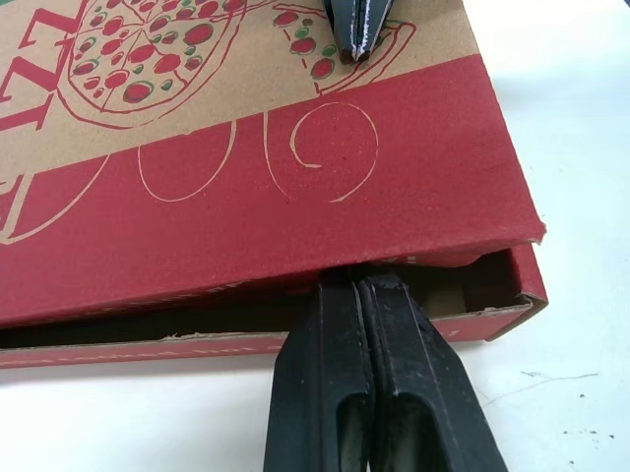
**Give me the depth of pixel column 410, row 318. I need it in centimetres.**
Roughly 7.4 centimetres from the viewpoint.

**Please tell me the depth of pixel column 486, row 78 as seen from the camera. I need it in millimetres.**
It's about 84 millimetres away.

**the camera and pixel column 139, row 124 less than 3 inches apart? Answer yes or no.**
no

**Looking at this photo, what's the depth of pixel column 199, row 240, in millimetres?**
Roughly 88 millimetres.

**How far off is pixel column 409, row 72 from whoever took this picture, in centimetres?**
About 9.1 centimetres.

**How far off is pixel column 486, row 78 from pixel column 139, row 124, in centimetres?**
Straight line: 9.5 centimetres.

